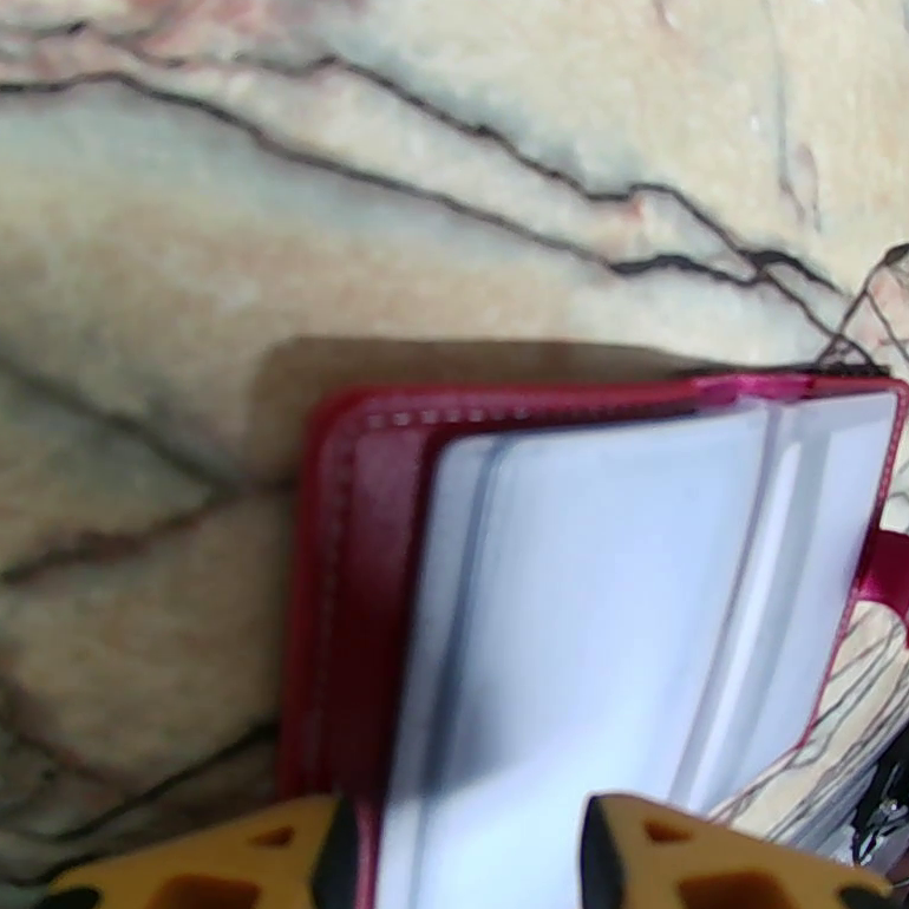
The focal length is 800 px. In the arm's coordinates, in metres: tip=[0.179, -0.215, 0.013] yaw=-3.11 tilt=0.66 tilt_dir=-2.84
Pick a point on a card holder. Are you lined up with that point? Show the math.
Card holder: pixel (586, 612)
Where the gripper would land if lowered vertically: (425, 797)
Gap right in the image ≈ 0.025 m
Gap up in the image ≈ 0.020 m
Image right, in the arm's axes = (cos(yaw), sin(yaw)) = (cos(-3.11), sin(-3.11)) = (-1.000, -0.032)
Image up, in the arm's axes = (-sin(yaw), cos(yaw)) = (0.032, -1.000)
Move = gap right × image right + gap up × image up = 0.025 × (-1.000, -0.032) + 0.020 × (0.032, -1.000) = (-0.024, -0.021) m
Target = tip + move = (0.179, -0.215) + (-0.024, -0.021) = (0.155, -0.236) m
Length of the move = √((-0.024)² + (-0.021)²) = 0.032 m
Lined up (within 0.02 m)? 0.032 ≥ 0.02, so no
